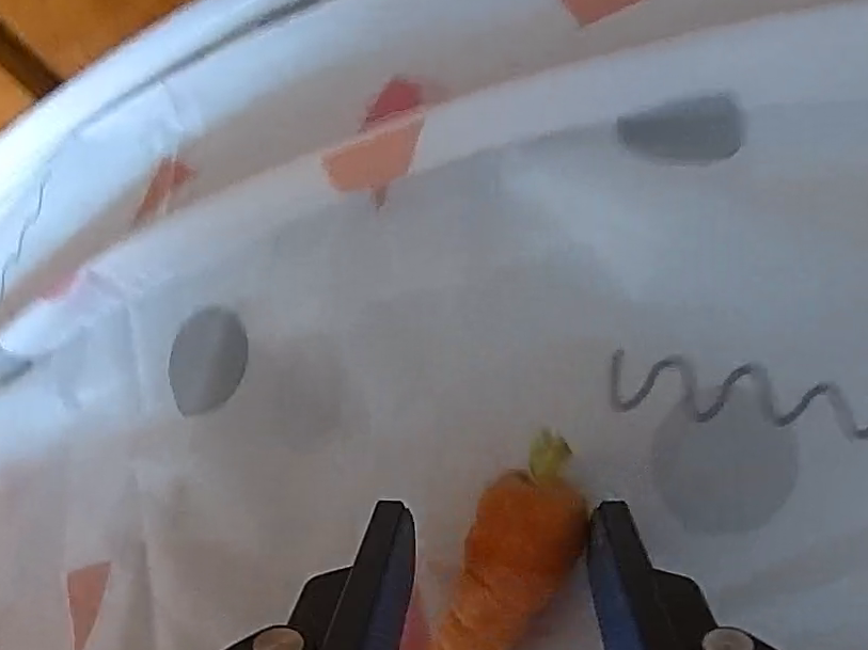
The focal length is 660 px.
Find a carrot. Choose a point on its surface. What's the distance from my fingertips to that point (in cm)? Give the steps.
Where the fingertips would meet: at (501, 524), depth ~ 12.9 cm
Carrot: at (525, 536), depth ~ 12.0 cm
Ahead = object depth - fingertip depth = 12.0 - 12.9 = -0.9 cm
Right of the fingertips ~ 0.4 cm
Down from the fingertips ~ 0.0 cm
Total distance = sqrt(ahead**2 + right**2 + down**2) = sqrt((-0.9)**2 + 0.4**2 + 0.0**2) = 1.0 cm
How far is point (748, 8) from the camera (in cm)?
16.5
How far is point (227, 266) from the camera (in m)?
0.170
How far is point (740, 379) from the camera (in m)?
0.130
